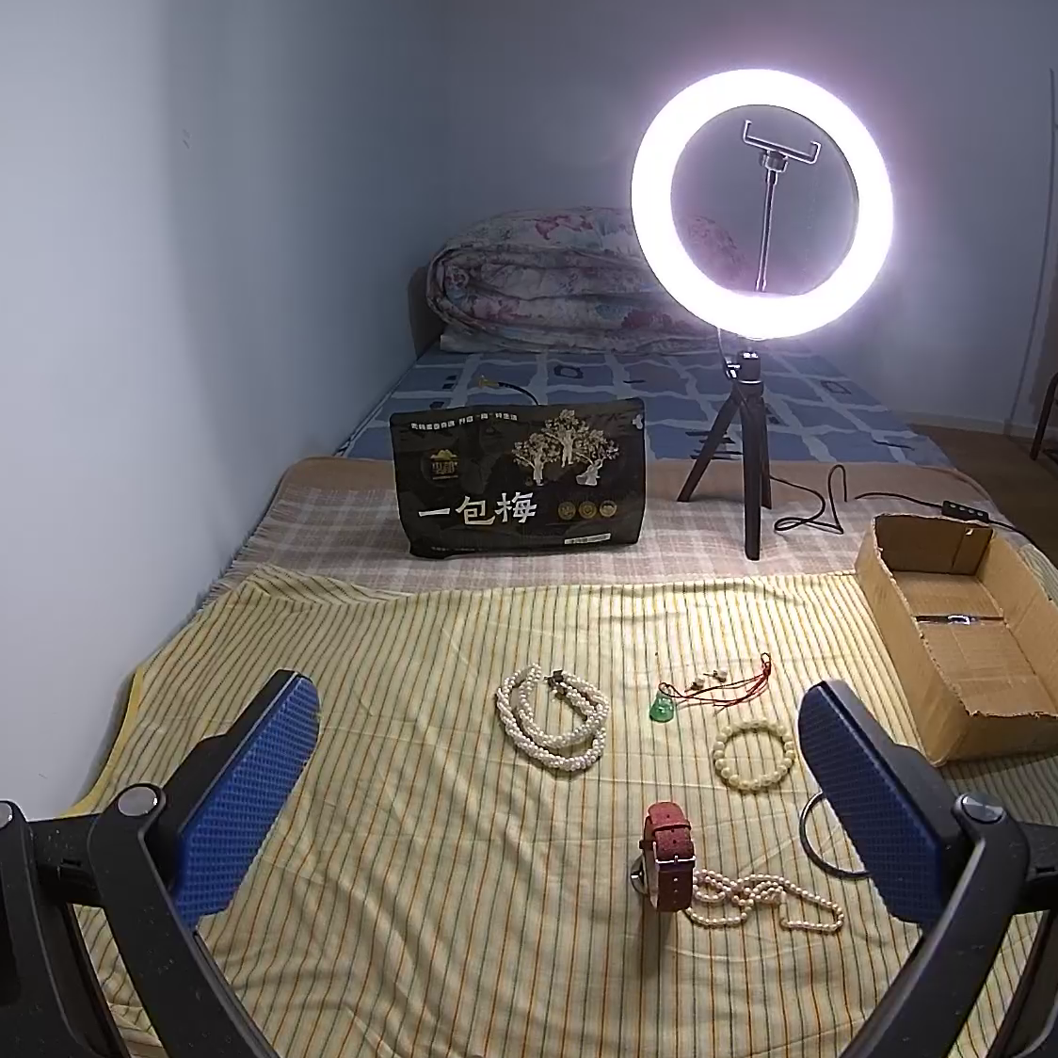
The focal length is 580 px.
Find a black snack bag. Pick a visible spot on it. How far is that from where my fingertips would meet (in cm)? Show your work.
Where the fingertips would meet: pixel (550, 667), depth ≈ 13.1 cm
Black snack bag: pixel (484, 475), depth ≈ 54.5 cm
Ahead = object depth - fingertip depth = 54.5 - 13.1 = 41.4 cm
Right of the fingertips ≈ -6.4 cm
Down from the fingertips ≈ -7.2 cm
Straight-line distance = sqrt(ahead^2 + right^2 + down^2) = sqrt(41.4^2 + (-6.4)^2 + (-7.2)^2) = 42.5 cm
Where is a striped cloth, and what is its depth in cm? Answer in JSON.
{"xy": [437, 904], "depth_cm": 27.2}
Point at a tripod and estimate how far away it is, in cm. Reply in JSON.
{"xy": [745, 398], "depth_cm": 55.5}
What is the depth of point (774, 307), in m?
0.50
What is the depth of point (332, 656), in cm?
43.4
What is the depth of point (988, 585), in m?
0.48
